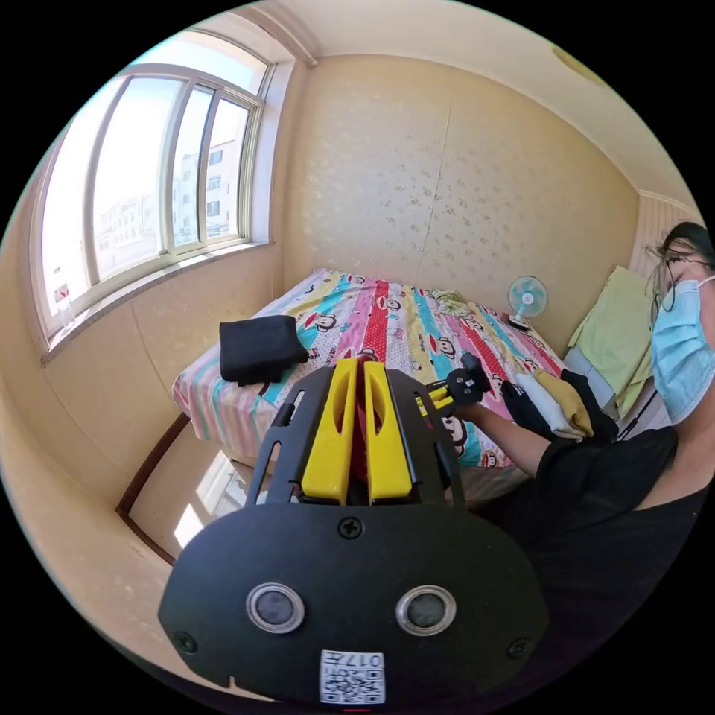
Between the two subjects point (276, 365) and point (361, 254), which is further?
point (361, 254)

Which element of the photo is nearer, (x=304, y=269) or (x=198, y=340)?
(x=198, y=340)

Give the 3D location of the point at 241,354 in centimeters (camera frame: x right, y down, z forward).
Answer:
(-40.5, -3.5, 65.2)

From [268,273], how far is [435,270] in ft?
4.99

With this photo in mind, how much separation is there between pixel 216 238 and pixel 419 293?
1.77 m

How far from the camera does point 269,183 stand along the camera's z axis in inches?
49.46

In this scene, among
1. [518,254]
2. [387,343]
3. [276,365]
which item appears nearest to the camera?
[276,365]

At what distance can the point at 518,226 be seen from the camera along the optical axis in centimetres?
129.0

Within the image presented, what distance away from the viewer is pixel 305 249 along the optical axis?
1.80 m

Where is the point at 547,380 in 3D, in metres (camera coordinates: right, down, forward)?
(0.782, 0.066, 0.667)

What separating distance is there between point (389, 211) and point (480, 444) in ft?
5.88

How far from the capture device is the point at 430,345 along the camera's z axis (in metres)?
1.05

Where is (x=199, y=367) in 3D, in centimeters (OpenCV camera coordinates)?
(-60.4, 1.2, 65.4)

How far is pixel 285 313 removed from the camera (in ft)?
3.51

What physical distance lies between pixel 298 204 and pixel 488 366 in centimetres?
200.8

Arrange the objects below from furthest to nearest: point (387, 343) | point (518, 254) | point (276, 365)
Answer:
1. point (518, 254)
2. point (387, 343)
3. point (276, 365)

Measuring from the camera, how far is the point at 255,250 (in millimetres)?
1435

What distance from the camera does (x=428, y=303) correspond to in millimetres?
1575

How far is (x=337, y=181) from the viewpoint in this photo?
1393 mm

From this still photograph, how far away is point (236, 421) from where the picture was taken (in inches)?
24.30

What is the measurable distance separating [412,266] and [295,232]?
1.15 m

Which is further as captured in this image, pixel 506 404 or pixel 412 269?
pixel 412 269

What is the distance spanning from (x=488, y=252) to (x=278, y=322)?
181.2 cm
